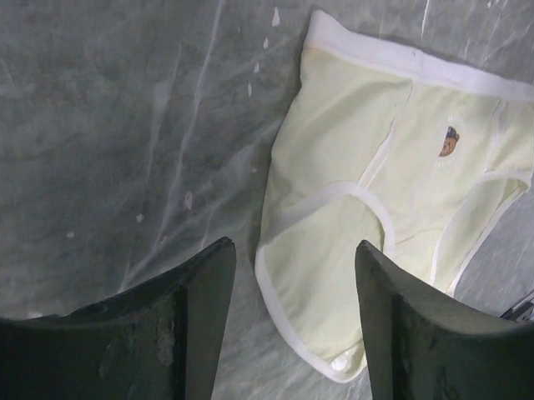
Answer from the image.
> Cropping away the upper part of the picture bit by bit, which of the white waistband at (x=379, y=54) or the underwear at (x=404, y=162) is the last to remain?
the underwear
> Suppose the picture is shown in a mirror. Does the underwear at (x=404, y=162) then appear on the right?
no
